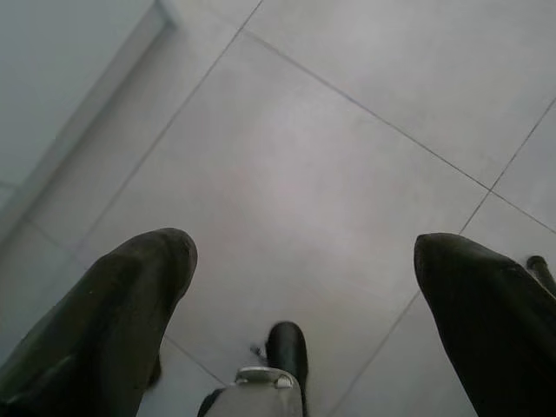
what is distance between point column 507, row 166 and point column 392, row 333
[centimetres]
Around 36.5 cm
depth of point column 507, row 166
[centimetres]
Around 63.4 cm
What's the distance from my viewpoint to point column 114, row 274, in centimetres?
Around 6.8 cm
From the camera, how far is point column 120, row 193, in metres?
Around 0.682 m
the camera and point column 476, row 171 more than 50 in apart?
No
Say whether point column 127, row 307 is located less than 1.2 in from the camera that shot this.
No
